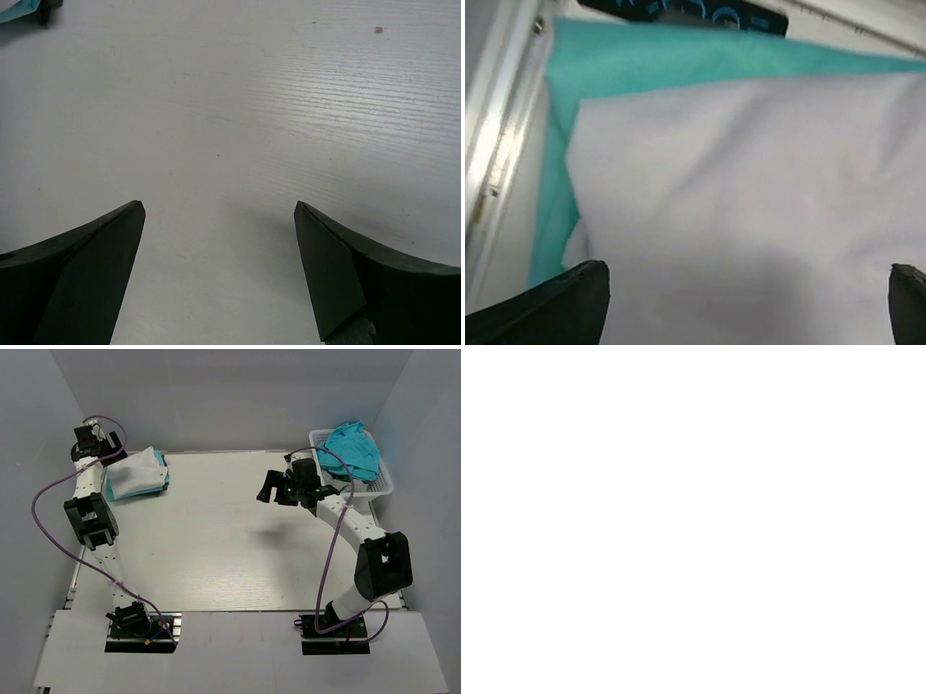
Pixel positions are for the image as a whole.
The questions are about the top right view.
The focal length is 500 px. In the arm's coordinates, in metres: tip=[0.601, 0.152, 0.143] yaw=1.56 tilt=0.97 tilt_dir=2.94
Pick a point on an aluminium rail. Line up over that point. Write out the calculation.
Aluminium rail: at (474, 201)
Going straight down, the gripper lands at: (707, 265)
Gap right in the picture ≈ -0.112 m
Gap up in the picture ≈ 0.032 m
Picture right, in the arm's axes = (cos(yaw), sin(yaw)) = (cos(1.56), sin(1.56)) = (0.011, 1.000)
Picture up, in the arm's axes = (-sin(yaw), cos(yaw)) = (-1.000, 0.011)
Move = gap right × picture right + gap up × picture up = -0.112 × (0.011, 1.000) + 0.032 × (-1.000, 0.011) = (-0.033, -0.112) m
Goal = tip + move = (0.601, 0.152) + (-0.033, -0.112) = (0.568, 0.040) m
Distance to move = √((-0.033)² + (-0.112)²) = 0.117 m
Lined up already (within 0.02 m)? 0.117 ≥ 0.02, so no
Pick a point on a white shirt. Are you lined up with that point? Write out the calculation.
White shirt: at (799, 239)
Going straight down, the gripper lands at: (707, 265)
Gap right in the picture ≈ 0.042 m
Gap up in the picture ≈ 0.011 m
Picture right, in the arm's axes = (cos(yaw), sin(yaw)) = (cos(1.56), sin(1.56)) = (0.011, 1.000)
Picture up, in the arm's axes = (-sin(yaw), cos(yaw)) = (-1.000, 0.011)
Move = gap right × picture right + gap up × picture up = 0.042 × (0.011, 1.000) + 0.011 × (-1.000, 0.011) = (-0.011, 0.042) m
Goal = tip + move = (0.601, 0.152) + (-0.011, 0.042) = (0.590, 0.194) m
Distance to move = √((-0.011)² + 0.042²) = 0.043 m
Lined up (within 0.02 m)? 0.043 ≥ 0.02, so no
